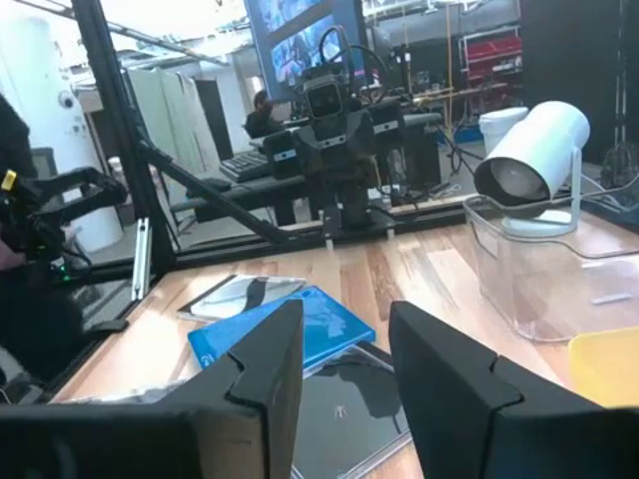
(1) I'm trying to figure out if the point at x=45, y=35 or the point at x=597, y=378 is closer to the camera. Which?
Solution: The point at x=597, y=378.
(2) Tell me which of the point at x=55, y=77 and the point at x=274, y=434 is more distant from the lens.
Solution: The point at x=55, y=77.
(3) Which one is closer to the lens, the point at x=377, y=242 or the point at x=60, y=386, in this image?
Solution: The point at x=60, y=386.
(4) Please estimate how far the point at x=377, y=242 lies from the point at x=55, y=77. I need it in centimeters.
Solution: 385.2 centimeters.
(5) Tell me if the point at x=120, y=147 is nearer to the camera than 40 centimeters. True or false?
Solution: False.
